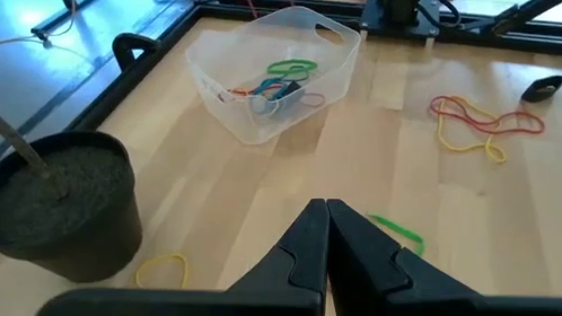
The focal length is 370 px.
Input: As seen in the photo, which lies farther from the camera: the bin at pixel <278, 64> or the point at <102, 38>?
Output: The point at <102, 38>
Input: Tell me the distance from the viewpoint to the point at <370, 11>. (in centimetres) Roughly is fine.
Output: ~62 centimetres
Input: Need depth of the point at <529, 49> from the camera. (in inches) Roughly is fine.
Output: ~22 inches
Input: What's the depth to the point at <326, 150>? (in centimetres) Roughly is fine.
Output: ~43 centimetres
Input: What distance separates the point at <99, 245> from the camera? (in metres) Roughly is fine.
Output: ~0.29 metres
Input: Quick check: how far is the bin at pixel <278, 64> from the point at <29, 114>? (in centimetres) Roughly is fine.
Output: ~192 centimetres
